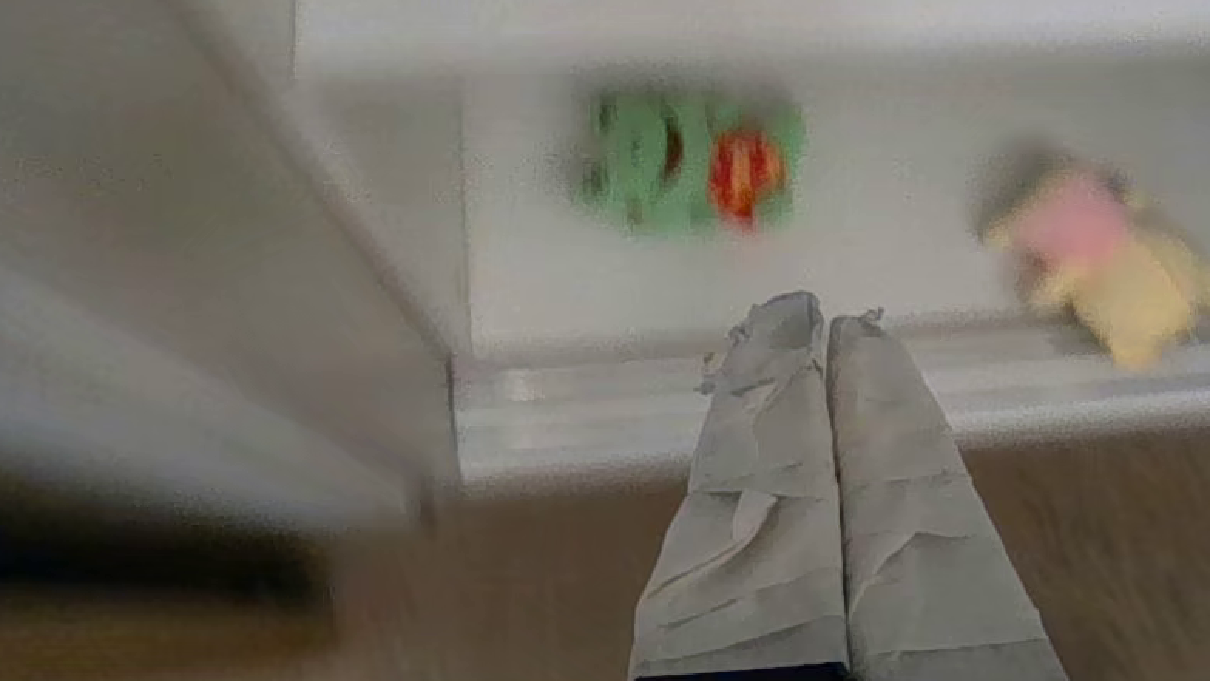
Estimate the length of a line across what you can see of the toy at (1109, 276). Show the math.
True size ≈ 16.4 cm
Edges: (1028, 198), (1175, 339)
Size in pixels = √((1175 - 1028)² + (339 - 198)²) = 204 px
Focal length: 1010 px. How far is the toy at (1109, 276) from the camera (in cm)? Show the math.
Depth = focal length × true size / size in pixels = 1010 × 16.4 / 204 = 81.2 cm
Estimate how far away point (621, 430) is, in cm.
80.0
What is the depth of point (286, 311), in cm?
48.1
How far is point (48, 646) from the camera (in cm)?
45.0
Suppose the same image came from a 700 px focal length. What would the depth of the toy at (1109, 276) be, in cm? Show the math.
Depth = focal length × true size / size in pixels = 700 × 16.4 / 204 = 56.3 cm
